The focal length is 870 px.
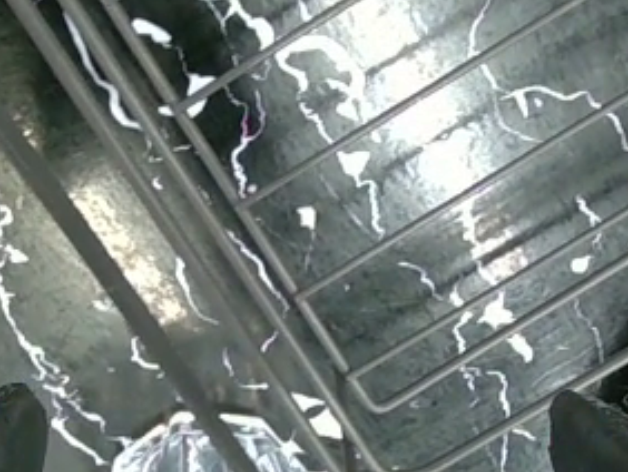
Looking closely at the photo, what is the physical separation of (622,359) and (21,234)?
19.5cm

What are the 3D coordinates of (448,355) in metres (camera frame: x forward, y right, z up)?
(0.282, 0.044, -0.039)

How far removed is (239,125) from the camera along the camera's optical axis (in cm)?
24.6

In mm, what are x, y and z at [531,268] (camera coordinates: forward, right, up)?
(276, 69, -11)

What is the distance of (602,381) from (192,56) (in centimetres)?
17.5

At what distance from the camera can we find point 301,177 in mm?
254

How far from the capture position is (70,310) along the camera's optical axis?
0.836 feet

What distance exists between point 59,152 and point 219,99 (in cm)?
4.6

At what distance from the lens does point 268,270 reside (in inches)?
10.31

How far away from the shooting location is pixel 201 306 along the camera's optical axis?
0.858 feet

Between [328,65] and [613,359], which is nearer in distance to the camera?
[328,65]

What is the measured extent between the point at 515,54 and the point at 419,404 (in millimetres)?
115

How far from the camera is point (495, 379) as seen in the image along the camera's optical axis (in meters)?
0.29

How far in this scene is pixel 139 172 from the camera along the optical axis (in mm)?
235

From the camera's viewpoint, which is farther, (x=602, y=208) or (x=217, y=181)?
(x=602, y=208)

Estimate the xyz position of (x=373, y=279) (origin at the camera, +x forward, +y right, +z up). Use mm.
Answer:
(268, 18, -14)

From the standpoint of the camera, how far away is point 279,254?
261 mm

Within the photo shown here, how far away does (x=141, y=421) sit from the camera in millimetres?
271

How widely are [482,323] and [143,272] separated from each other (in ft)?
0.36

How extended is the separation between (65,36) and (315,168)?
0.251 ft
